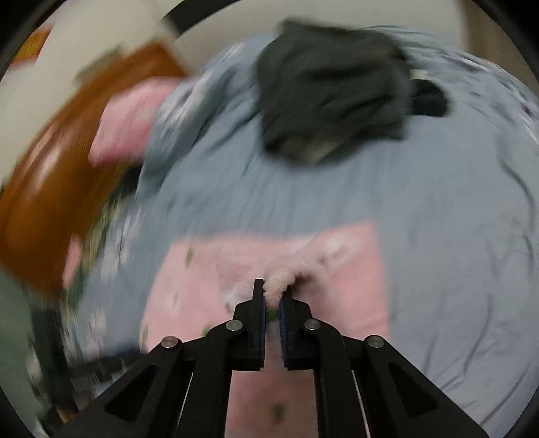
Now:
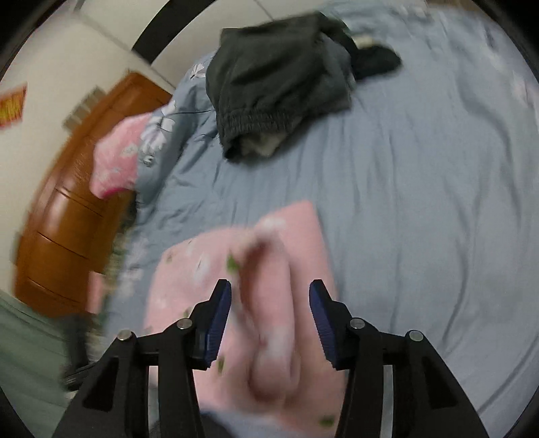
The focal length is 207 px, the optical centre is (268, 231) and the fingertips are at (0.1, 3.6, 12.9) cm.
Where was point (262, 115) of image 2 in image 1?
[325, 119]
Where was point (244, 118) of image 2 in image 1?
[304, 115]
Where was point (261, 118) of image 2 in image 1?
[323, 121]
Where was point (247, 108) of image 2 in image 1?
[311, 107]
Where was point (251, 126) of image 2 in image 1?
[311, 127]
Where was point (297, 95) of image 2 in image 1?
[368, 110]
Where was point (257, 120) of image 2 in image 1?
[319, 122]
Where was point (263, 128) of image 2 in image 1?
[322, 132]
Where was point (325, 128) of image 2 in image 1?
[379, 151]
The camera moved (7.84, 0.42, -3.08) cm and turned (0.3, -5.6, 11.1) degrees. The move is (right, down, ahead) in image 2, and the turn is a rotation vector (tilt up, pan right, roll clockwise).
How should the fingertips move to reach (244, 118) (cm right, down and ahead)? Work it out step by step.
Same point in image 1: (304, 115)
Lens distortion: too large to triangulate
Estimated depth ~ 26.9 cm
Right of the camera ~ -3.5 cm
Down from the camera ~ -16.6 cm
From the fingertips = (right, down, depth) - fingertips = (-3.5, -16.6, 26.9) - (0.1, 3.6, 12.9) = (-3.6, -20.2, 14.0) cm
Between the fingers? no
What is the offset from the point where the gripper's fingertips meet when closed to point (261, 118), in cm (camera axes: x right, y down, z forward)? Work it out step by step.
Same point in image 1: (323, 121)
Lens distortion: too large to triangulate
Estimated depth ~ 26.3 cm
Right of the camera ~ -0.9 cm
Down from the camera ~ -16.0 cm
From the fingertips = (right, down, depth) - fingertips = (-0.9, -16.0, 26.3) - (0.1, 3.6, 12.9) = (-1.0, -19.6, 13.4) cm
Between the fingers? no
